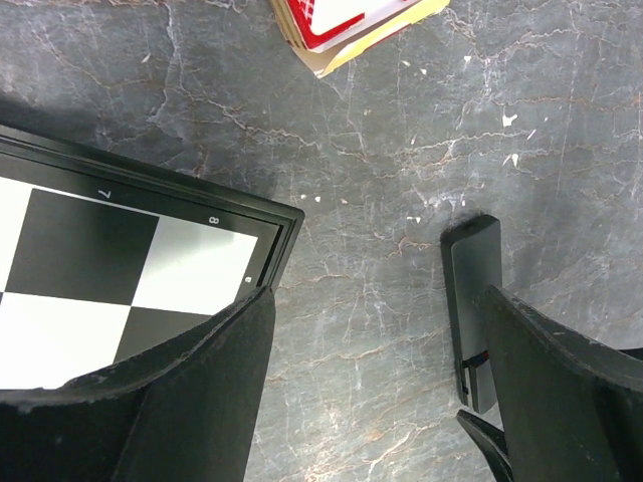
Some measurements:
Operator check: the checkerboard seen at column 71, row 271 left or right of TCP?
Answer: left
depth of the checkerboard seen at column 71, row 271
Answer: 140mm
